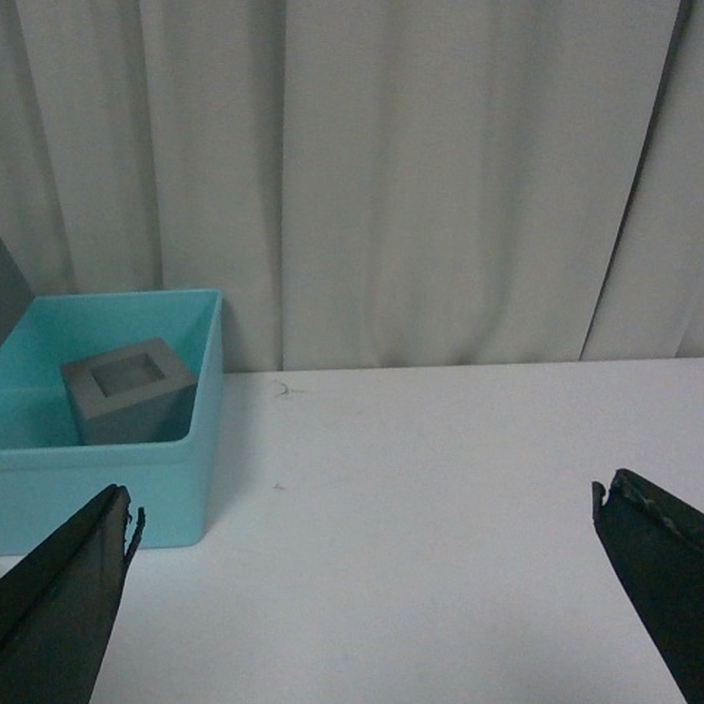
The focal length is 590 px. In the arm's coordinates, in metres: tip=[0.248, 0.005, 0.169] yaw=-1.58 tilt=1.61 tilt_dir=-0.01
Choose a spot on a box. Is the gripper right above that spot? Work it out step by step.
Box: pixel (18, 492)
Spot straight below the gripper: below the picture
Offset right in the picture ≈ -0.197 m
Offset up in the picture ≈ 0.220 m
Picture right, in the arm's axes = (cos(yaw), sin(yaw)) = (cos(-1.58), sin(-1.58)) = (-0.009, -1.000)
Picture up, in the arm's axes = (-sin(yaw), cos(yaw)) = (1.000, -0.009)
Move = offset right × picture right + offset up × picture up = -0.197 × (-0.009, -1.000) + 0.220 × (1.000, -0.009) = (0.222, 0.195) m
Target = tip + move = (0.248, 0.005) + (0.222, 0.195) = (0.470, 0.200) m
Distance to move = √(0.222² + 0.195²) = 0.295 m
Lined up (within 0.02 m)? 0.295 ≥ 0.02, so no
